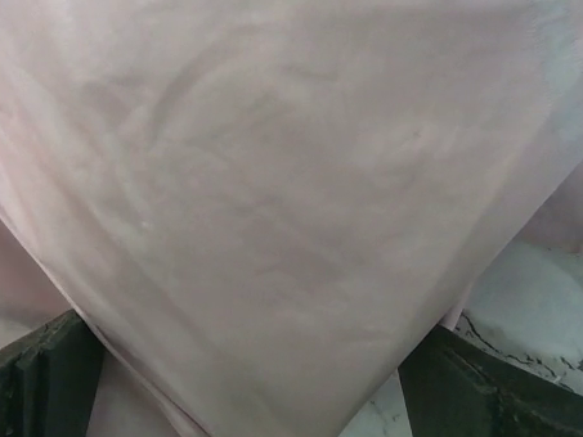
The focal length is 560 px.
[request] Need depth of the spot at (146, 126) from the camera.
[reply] 5.0 inches
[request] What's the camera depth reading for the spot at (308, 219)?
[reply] 4.8 inches
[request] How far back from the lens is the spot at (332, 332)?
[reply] 4.7 inches
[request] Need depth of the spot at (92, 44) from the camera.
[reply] 5.2 inches
